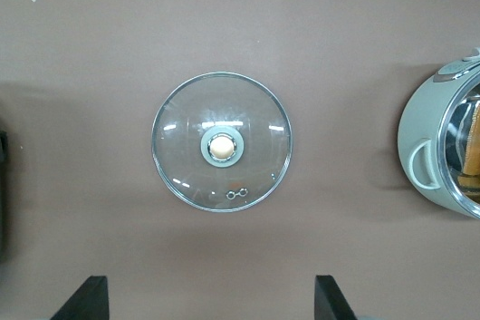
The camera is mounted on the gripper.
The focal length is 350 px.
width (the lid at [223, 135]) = 23.9 centimetres.
